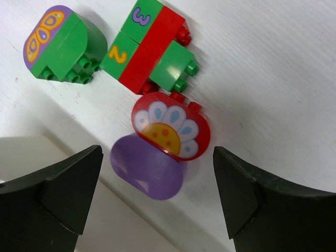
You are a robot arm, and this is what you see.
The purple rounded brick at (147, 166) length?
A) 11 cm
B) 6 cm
B
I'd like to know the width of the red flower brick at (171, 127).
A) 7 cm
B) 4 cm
B
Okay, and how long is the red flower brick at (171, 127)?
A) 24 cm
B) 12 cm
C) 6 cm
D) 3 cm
C
